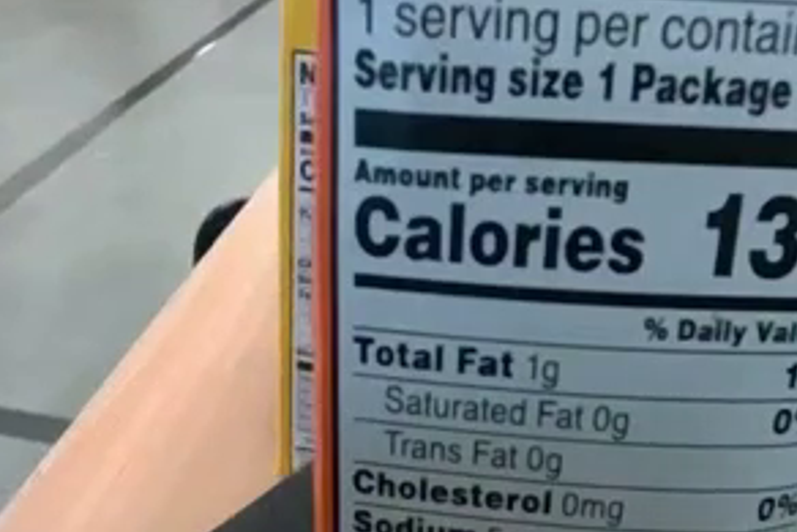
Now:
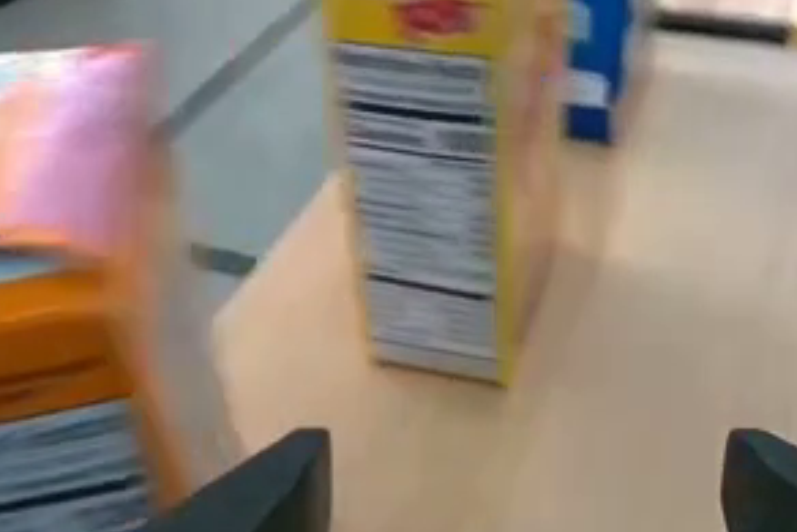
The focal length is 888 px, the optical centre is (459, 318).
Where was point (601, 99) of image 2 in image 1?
hidden
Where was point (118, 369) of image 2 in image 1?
moved
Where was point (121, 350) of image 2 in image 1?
moved
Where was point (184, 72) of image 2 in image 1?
out of view
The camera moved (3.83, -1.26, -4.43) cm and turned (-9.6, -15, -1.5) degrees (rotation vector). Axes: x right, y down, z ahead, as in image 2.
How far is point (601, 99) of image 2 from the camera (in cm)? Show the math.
In image 1: hidden, so can't triangulate
Depth ~ 32.3 cm
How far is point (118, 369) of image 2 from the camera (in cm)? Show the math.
In image 1: it moved, so can't triangulate
Depth ~ 11.1 cm
